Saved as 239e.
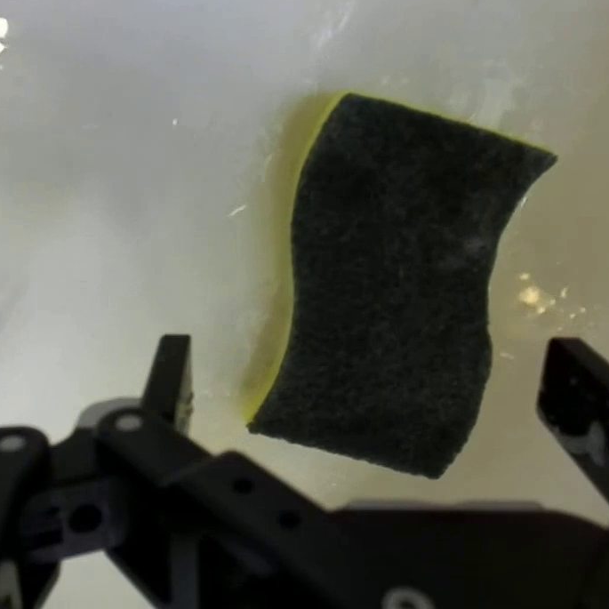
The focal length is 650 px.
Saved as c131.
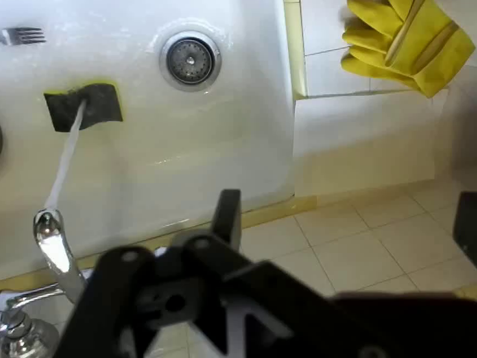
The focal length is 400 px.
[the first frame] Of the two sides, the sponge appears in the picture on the right.
